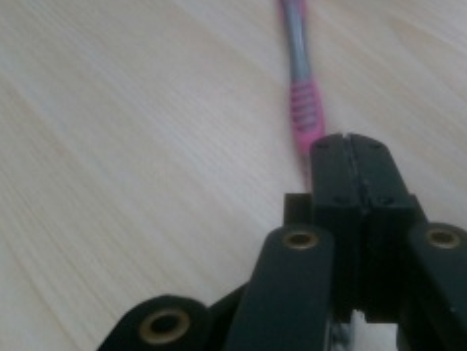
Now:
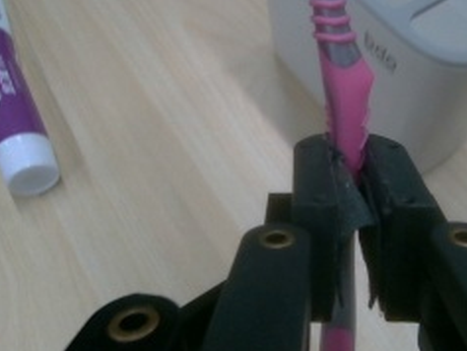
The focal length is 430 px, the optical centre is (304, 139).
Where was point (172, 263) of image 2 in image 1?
[100, 44]
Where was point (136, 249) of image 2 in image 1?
[55, 37]
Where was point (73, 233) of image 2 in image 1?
out of view
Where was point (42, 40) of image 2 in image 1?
out of view
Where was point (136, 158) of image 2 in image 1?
out of view
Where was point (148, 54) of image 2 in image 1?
out of view
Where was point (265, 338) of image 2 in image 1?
on the gripper
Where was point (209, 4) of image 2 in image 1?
out of view
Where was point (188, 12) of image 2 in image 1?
out of view
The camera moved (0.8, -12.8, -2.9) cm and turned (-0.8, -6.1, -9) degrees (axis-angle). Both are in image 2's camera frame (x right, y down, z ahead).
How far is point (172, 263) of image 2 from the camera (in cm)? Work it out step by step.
Match in image 1: (100, 44)
Lens distortion: small
Corrected for the turn = (100, 44) rotated by (0.8, 6.1, 9) degrees = (170, 16)
Shift in y = 16 - 263 = -247 px
Pixels from centre = 16 - 139 = -123 px
Depth = (focal length × move down - pixels from centre × move ahead) / shift = (430 × (-12.8) - (-123) × (-2.9)) / (-247) = (-5504 - 356.7) / (-247) = -5860.7 / (-247) = 23.7 cm
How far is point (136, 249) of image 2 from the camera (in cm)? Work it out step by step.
Match in image 1: (55, 37)
Lens distortion: small
Corrected for the turn = (55, 37) rotated by (0.8, 6.1, 9) degrees = (130, 4)
Shift in y = 4 - 249 = -245 px
Pixels from centre = 4 - 139 = -135 px
Depth = (focal length × move down - pixels from centre × move ahead) / shift = (430 × (-12.8) - (-135) × (-2.9)) / (-245) = (-5504 - 391.5) / (-245) = -5895.5 / (-245) = 24.1 cm
